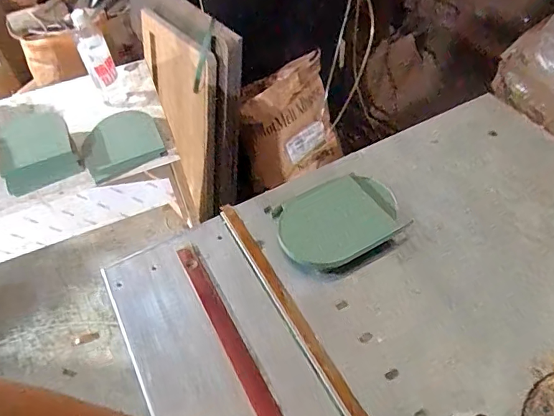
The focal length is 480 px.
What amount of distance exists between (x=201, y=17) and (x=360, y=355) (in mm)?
1271

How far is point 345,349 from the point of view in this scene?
673 mm

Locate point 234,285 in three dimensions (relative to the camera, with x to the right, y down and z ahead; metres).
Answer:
(-0.068, 0.126, 0.779)

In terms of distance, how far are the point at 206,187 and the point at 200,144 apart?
209 mm

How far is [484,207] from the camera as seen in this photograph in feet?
2.665

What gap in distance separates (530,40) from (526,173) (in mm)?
888

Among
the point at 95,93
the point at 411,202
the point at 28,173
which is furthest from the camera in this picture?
the point at 95,93

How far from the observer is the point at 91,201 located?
4.413 ft

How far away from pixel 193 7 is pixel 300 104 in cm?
48.8

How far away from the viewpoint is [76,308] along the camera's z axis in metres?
1.735

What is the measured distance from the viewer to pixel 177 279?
2.544 ft

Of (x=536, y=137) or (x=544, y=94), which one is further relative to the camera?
(x=544, y=94)

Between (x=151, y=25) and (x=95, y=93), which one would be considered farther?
(x=151, y=25)

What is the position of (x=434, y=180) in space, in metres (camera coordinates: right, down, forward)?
(0.287, -0.050, 0.869)

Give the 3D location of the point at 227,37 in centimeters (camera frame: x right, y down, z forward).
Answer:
(-14.3, -49.3, 138.0)

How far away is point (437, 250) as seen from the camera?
776 mm

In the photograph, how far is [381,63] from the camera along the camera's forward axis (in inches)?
94.08

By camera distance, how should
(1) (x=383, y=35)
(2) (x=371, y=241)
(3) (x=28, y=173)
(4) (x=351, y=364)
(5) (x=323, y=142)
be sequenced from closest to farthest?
(4) (x=351, y=364)
(2) (x=371, y=241)
(3) (x=28, y=173)
(5) (x=323, y=142)
(1) (x=383, y=35)

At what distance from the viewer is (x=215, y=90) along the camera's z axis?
148.0 centimetres

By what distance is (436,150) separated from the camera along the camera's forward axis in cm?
91.2

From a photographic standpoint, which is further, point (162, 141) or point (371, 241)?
point (162, 141)

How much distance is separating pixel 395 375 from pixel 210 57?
1.084m

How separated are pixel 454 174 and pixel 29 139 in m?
0.871
